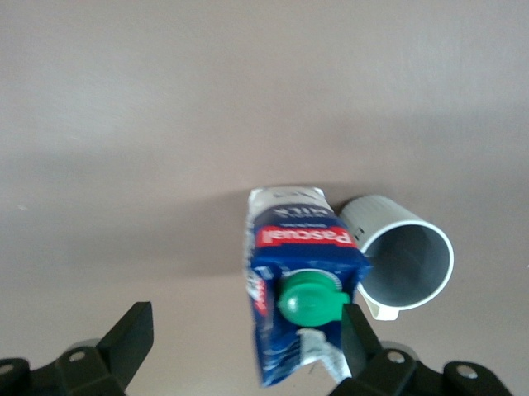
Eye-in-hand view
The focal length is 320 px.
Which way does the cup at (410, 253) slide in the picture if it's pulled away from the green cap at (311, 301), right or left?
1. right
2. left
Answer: 1. right
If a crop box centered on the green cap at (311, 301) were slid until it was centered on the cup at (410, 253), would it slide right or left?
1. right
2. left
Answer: 1. right
